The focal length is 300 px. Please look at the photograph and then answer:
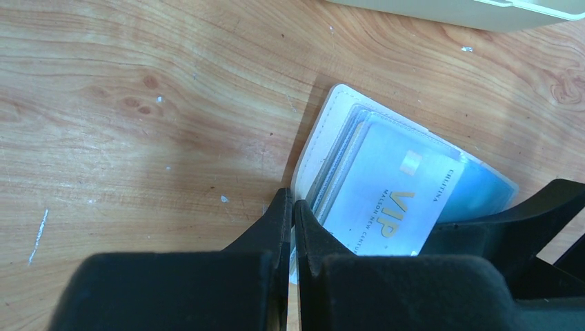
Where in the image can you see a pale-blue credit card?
(386, 200)

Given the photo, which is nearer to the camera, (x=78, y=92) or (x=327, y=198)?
(x=78, y=92)

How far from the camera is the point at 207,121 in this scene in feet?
0.425

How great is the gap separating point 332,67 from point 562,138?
8.91 inches

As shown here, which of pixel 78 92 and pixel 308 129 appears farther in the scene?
pixel 308 129

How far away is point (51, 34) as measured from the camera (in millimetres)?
103

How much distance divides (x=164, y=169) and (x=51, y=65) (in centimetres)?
5.3

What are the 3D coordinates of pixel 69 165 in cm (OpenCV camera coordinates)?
(-8.7, -0.1, 11.2)

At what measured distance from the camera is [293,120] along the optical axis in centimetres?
14.6

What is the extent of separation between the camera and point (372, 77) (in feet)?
0.521

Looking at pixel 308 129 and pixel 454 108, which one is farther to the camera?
pixel 454 108

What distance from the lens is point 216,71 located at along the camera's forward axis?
0.416 feet

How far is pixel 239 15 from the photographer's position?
12.6 centimetres

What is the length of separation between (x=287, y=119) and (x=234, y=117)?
2.6 cm

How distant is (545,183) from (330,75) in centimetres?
22.4

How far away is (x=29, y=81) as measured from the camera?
103 mm

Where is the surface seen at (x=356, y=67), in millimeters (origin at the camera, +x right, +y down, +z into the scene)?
(30, -52, 154)

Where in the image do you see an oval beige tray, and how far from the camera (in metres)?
[483,14], 0.151 metres

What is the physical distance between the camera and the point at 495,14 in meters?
0.150
